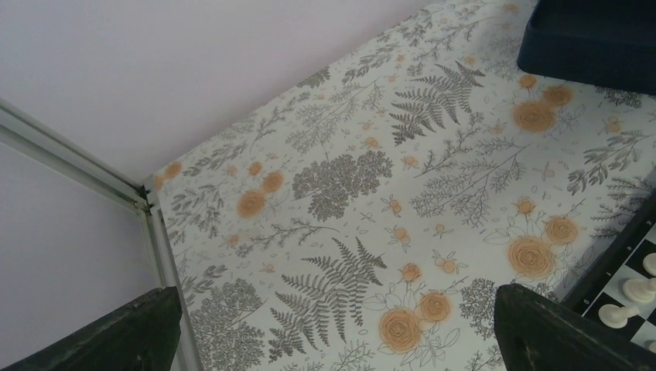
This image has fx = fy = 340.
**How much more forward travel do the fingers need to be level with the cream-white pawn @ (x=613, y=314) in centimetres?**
around 12.8 centimetres

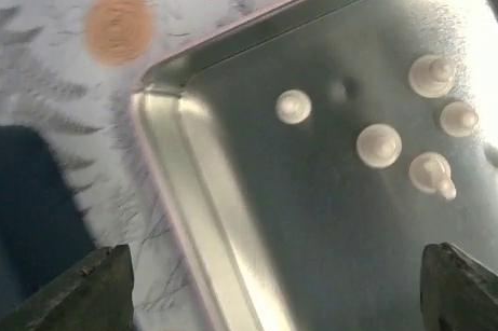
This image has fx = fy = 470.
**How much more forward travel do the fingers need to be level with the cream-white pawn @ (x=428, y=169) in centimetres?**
around 10.9 centimetres

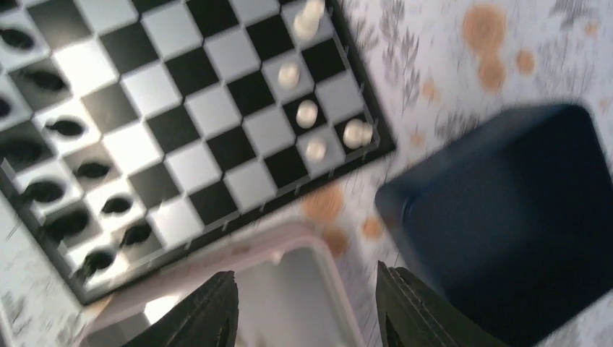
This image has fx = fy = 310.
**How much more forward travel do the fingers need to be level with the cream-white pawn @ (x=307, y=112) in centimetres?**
around 17.3 centimetres

